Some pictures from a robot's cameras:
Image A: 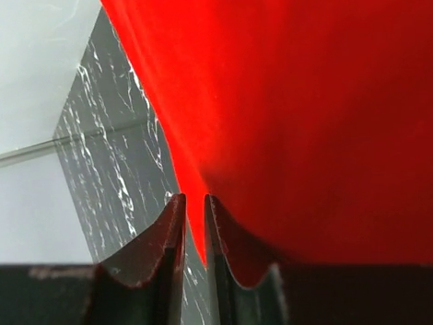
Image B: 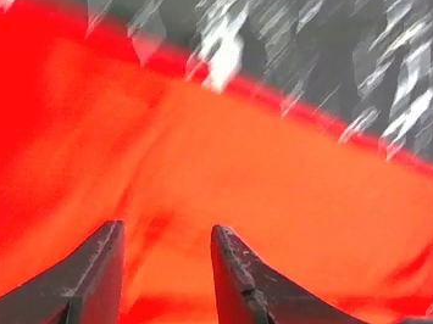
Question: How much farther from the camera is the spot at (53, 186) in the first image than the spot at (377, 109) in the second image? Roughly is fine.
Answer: 22 inches

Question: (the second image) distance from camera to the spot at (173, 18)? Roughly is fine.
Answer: ~11 inches

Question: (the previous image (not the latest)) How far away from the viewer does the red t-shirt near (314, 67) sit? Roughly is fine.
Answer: ~5 inches

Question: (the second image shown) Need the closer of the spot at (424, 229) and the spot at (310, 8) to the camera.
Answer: The spot at (310, 8)

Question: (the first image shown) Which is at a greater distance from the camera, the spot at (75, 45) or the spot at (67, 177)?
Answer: The spot at (67, 177)

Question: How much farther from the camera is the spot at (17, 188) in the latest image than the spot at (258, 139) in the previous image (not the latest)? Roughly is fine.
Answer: 3 inches

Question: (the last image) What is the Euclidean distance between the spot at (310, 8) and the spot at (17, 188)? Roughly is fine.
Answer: ~9 inches

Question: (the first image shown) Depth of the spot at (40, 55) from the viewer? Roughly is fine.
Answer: ~17 inches

